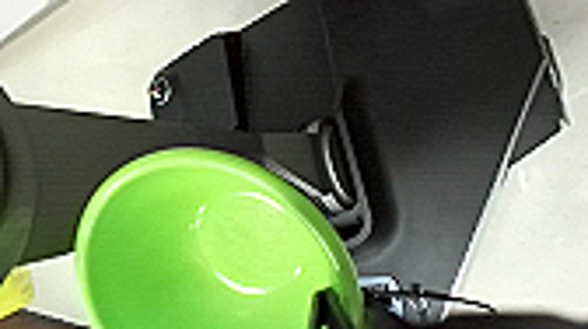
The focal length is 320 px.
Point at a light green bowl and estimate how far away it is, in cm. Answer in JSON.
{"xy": [218, 239], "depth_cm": 18.1}
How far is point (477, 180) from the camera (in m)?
0.359
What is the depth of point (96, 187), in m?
0.173
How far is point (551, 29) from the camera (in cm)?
55.8
